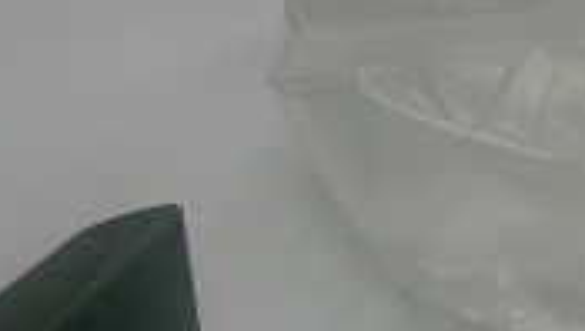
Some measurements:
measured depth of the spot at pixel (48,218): 216mm
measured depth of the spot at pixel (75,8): 308mm
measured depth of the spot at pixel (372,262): 205mm
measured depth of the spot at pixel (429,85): 160mm
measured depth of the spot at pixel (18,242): 208mm
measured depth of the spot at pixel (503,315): 162mm
